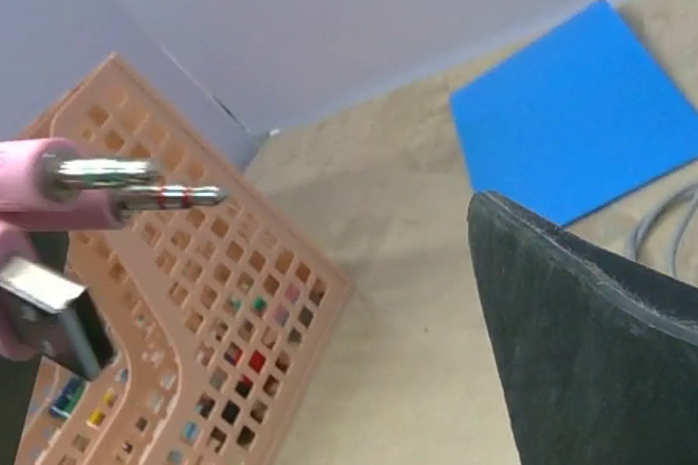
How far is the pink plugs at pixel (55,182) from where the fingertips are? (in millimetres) roughly 70 millimeters
